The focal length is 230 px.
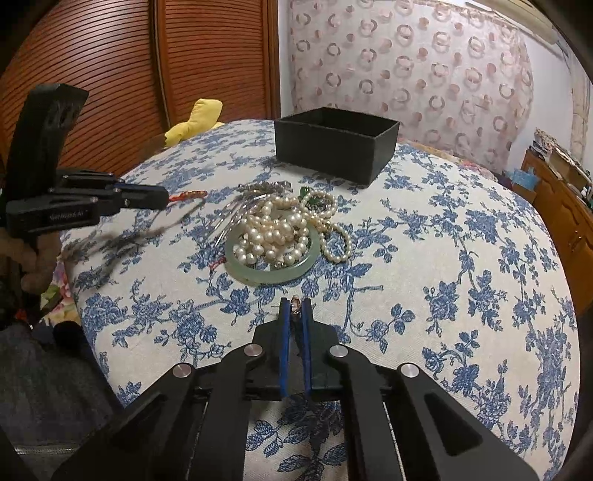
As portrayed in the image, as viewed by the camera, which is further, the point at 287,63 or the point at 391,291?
the point at 287,63

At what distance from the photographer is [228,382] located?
0.062 m

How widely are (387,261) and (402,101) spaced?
208.5cm

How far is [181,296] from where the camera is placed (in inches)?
5.62

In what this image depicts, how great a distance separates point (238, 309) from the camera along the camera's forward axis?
13.7 centimetres

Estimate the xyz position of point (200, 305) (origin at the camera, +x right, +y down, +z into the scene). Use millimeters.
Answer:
(-62, 37, 139)

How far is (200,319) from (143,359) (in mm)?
49

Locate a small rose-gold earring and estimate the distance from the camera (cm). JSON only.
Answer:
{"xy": [295, 306], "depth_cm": 11.9}

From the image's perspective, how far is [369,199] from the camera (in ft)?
0.716

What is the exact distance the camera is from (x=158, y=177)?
0.284 meters

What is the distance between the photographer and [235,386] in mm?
61

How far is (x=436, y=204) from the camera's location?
0.215m

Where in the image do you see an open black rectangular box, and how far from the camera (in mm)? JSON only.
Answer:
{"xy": [335, 155], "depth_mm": 234}

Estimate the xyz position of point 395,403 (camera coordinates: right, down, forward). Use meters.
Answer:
(0.035, 0.053, 0.061)

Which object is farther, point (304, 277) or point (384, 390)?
point (304, 277)

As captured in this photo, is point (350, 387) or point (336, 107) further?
point (336, 107)

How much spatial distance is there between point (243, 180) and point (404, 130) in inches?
80.86

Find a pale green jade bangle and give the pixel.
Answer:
[237,265]

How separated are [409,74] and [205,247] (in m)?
2.144

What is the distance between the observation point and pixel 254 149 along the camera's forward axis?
12.77 inches
